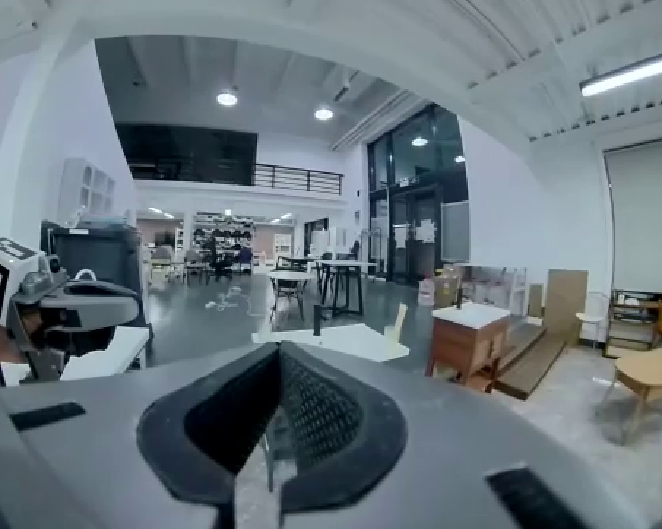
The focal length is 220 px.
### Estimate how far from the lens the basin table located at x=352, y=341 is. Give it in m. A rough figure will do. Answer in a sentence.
From the viewpoint of this photo, the basin table located at x=352, y=341 is 1.23 metres away.

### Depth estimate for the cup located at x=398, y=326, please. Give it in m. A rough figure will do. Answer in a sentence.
From the lens, the cup located at x=398, y=326 is about 1.15 metres away.

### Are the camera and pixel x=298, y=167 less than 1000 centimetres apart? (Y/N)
Y

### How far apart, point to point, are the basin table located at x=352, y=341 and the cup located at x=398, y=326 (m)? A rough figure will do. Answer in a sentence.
Going straight from the basin table located at x=352, y=341 to the cup located at x=398, y=326 covers 0.26 metres.

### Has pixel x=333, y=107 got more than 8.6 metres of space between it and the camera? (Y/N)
N

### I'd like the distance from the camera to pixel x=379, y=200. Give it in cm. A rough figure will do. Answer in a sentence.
In this image, the depth of pixel x=379, y=200 is roughly 697 centimetres.

